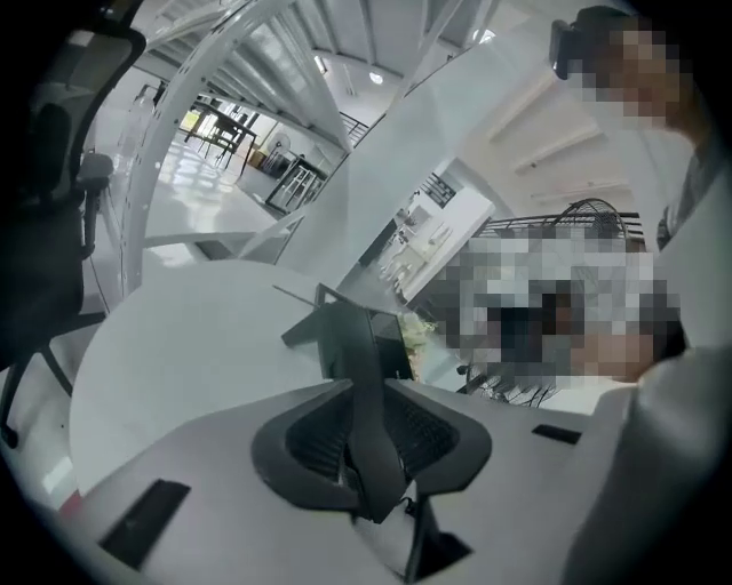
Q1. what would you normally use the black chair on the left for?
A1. It's for sitting on, usually at a desk or table.

Q2. Is the surface at [360, 178] more than 280 mm from where the picture was taken? Return a boolean.
A2. true

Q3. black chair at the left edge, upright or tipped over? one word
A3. Upright

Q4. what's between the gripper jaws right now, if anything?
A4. There's a black, angular object between the jaws, but I can't tell exactly what it is or whether it's firmly gripped.

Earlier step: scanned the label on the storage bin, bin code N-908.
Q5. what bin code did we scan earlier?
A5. The scanned bin code was N-908.

Q6. I'm trying to tell which is farther from the camera, the spot at [344, 337] or the surface at [269, 296].
A6. the surface at [269, 296]

